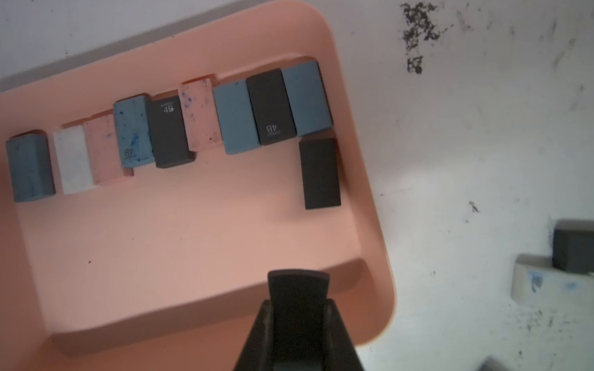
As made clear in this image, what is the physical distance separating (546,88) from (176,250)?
28.4 cm

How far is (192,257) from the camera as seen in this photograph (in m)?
0.18

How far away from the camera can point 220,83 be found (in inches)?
6.65

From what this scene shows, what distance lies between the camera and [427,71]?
163mm

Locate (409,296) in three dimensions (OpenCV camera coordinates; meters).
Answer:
(0.081, 0.075, 0.170)

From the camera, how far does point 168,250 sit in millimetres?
177

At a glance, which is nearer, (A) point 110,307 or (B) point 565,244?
(B) point 565,244

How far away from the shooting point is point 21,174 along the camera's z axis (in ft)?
0.57

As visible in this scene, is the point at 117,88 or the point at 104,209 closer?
the point at 117,88

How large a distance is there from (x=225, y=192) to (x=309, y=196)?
6.1 cm

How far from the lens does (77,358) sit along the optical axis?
0.19 meters

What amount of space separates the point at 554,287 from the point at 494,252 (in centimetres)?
3.7

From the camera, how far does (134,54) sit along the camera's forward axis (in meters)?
0.14

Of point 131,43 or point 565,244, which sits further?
point 131,43

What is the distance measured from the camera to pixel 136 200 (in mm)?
177

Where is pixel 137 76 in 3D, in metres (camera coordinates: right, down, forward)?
(-0.105, -0.067, 0.153)

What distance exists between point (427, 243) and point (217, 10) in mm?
221

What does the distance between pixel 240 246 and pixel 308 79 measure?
0.396 ft

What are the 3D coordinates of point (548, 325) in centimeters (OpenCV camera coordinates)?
(17.6, 9.1, 16.4)

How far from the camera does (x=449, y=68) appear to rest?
0.531 feet

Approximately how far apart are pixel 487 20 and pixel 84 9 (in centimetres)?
29.8
